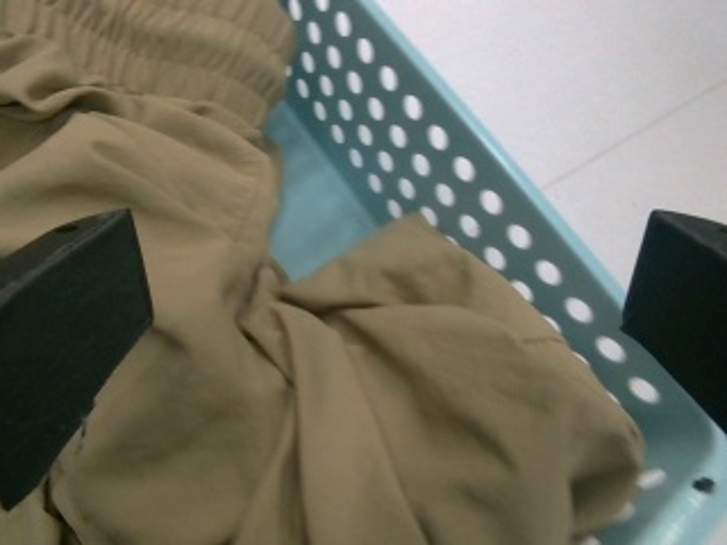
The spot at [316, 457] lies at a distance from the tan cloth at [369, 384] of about thirty-one millimetres.
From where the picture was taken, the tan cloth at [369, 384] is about one hundred forty-one millimetres away.
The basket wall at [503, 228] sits one hundred sixty-eight millimetres from the camera.
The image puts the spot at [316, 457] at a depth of one hundred fifteen millimetres.
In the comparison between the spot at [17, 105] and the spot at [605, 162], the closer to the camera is the spot at [17, 105].
